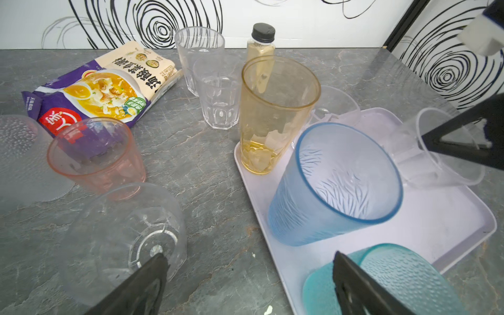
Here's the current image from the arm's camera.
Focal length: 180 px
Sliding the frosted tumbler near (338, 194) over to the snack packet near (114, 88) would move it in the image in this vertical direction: up.
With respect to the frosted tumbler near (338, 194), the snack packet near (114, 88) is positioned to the left in the frame.
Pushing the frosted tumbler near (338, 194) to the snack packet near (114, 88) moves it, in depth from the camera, farther
